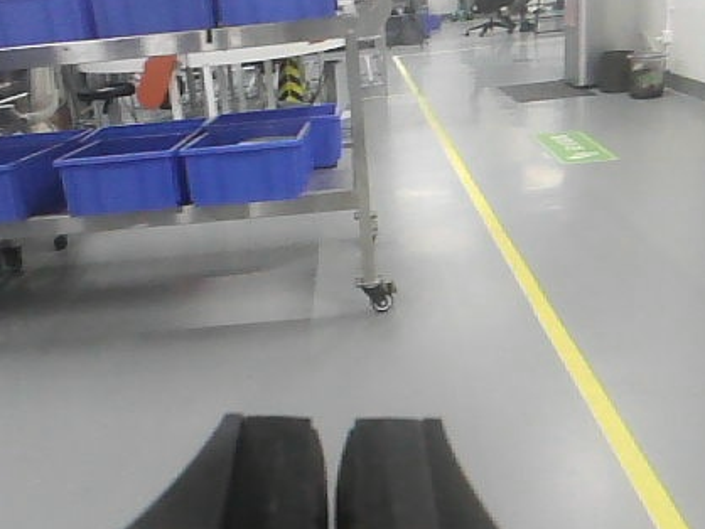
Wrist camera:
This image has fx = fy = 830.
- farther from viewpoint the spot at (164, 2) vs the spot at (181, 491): the spot at (164, 2)
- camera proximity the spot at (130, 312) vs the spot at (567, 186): the spot at (130, 312)
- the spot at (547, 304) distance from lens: 2.47m
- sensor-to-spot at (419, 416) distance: 1.92m
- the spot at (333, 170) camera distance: 2.66m
